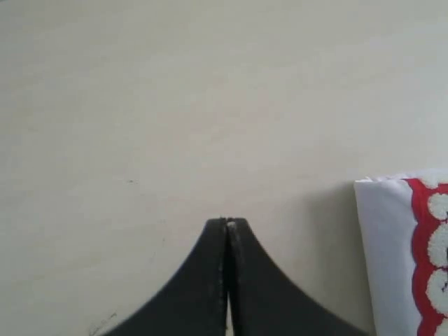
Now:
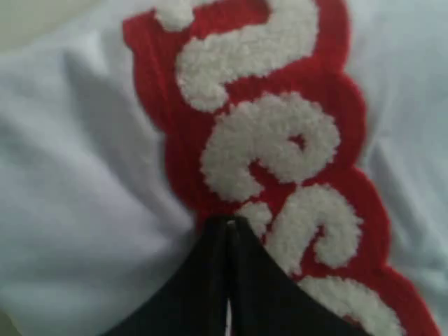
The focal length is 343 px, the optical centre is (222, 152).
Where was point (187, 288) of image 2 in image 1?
on the gripper
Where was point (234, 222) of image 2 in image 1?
on the gripper
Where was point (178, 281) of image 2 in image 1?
on the gripper
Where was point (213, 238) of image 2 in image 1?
on the gripper
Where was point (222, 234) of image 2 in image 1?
on the gripper
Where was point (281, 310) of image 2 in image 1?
on the gripper
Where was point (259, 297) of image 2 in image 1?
on the gripper
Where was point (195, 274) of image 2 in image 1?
on the gripper
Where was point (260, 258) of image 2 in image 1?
on the gripper
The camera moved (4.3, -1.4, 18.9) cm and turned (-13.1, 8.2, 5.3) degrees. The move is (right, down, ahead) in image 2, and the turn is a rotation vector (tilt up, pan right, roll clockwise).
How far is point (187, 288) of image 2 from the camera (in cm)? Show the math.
Match in image 1: it moves with the camera, so can't triangulate
Depth ≈ 7.5 cm
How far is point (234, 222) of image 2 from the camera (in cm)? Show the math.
Match in image 1: it moves with the camera, so can't triangulate
Depth ≈ 11.1 cm
